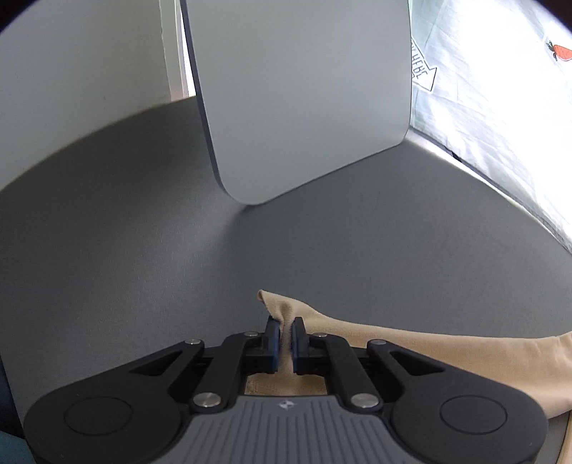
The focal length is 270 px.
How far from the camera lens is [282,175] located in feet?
1.003

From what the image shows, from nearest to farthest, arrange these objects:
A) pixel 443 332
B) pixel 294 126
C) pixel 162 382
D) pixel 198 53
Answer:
pixel 162 382
pixel 198 53
pixel 443 332
pixel 294 126

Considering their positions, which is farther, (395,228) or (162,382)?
(395,228)

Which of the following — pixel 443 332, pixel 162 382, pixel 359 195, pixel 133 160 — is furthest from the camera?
pixel 133 160

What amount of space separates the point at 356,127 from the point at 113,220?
0.356 meters

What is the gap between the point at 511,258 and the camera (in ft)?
0.907

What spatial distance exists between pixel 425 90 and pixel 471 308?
38.6cm

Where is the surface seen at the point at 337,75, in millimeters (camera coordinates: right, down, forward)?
(63, -226, 264)

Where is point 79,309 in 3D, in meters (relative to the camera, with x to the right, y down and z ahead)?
(-0.218, 0.053, 0.216)

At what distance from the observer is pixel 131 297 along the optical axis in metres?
0.230

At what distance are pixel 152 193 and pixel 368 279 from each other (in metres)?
0.297

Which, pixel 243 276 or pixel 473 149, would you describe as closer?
pixel 243 276

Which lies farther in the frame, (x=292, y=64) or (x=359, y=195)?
(x=359, y=195)

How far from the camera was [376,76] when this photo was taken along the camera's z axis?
0.993 ft

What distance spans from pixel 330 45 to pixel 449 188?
28.1 centimetres

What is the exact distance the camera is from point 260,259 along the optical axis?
26.4 cm

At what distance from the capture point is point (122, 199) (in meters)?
0.319

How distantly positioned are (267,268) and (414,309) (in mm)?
150

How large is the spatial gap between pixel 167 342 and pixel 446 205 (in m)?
0.389

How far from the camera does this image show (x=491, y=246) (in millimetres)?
287

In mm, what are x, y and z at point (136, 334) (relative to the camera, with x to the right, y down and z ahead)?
(-136, 68, 209)

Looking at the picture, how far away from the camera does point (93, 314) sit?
8.47 inches

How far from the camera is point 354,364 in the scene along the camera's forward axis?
80 millimetres
